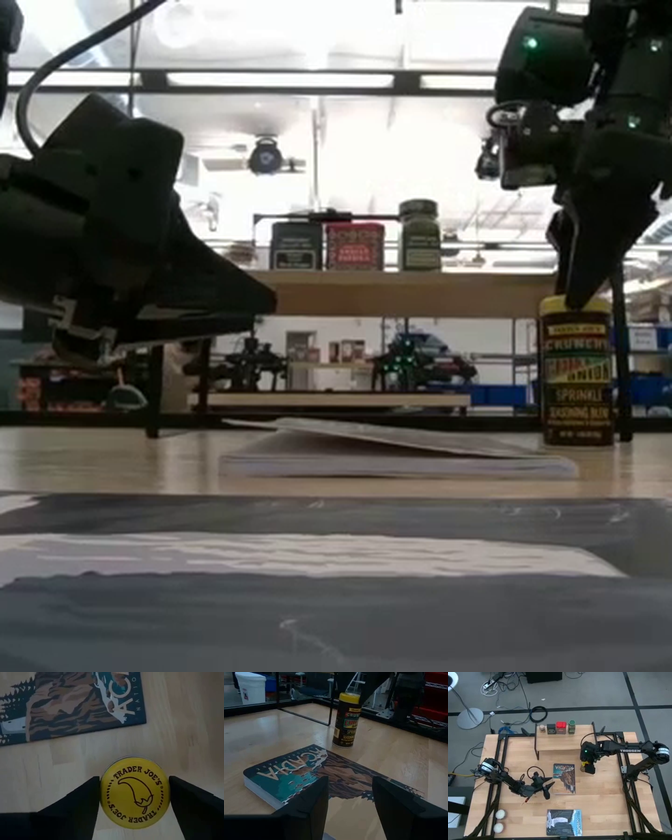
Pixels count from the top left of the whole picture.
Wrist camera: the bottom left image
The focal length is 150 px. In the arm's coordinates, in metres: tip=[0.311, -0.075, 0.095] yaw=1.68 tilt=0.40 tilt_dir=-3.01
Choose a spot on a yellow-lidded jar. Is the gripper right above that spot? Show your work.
Yellow-lidded jar: at (135, 792)
Where the gripper would land: (134, 782)
Gap right in the picture ≈ -0.001 m
Gap up in the picture ≈ -0.004 m
Picture right, in the arm's axes = (cos(yaw), sin(yaw)) = (cos(1.68), sin(1.68)) = (-0.109, 0.994)
Picture up, in the arm's axes = (-sin(yaw), cos(yaw)) = (-0.994, -0.109)
Move = gap right × picture right + gap up × picture up = -0.001 × (-0.109, 0.994) + (-0.004) × (-0.994, -0.109) = (0.004, -0.001) m
New position = tip + move = (0.311, -0.075) + (0.004, -0.001) = (0.315, -0.076) m
Distance to move = √(0.004² + (-0.001)²) = 0.004 m
Lined up (within 0.02 m)? 0.004 < 0.02, so yes
